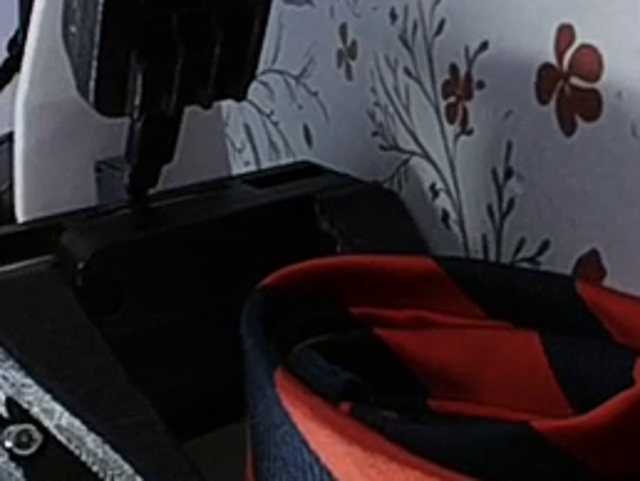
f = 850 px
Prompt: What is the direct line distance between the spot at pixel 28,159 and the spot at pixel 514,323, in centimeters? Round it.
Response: Roughly 12 centimeters in a straight line.

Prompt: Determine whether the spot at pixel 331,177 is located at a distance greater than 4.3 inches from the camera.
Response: yep

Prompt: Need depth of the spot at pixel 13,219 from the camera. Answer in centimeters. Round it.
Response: About 22 centimeters.

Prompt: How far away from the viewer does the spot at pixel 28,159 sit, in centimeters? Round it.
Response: Estimated at 19 centimeters.

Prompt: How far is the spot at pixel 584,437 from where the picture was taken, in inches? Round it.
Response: It's about 3 inches away.

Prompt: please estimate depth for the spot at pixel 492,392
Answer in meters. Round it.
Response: Its depth is about 0.11 meters.

